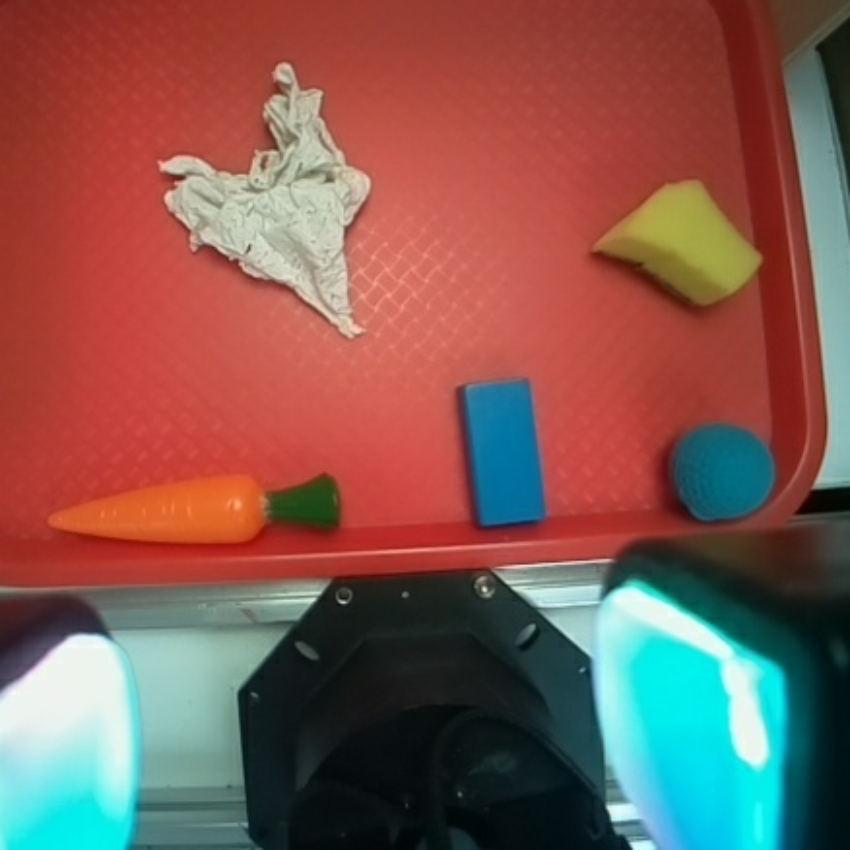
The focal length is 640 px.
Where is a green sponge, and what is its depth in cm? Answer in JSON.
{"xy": [678, 247], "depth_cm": 26.5}
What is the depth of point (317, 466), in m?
0.285
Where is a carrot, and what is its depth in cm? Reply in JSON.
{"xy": [195, 507], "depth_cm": 26.7}
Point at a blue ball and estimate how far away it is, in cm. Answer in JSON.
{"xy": [724, 470], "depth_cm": 26.4}
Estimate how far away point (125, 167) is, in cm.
28.9
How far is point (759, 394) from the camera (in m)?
0.296
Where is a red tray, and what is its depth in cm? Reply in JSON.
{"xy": [363, 552], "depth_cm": 26.6}
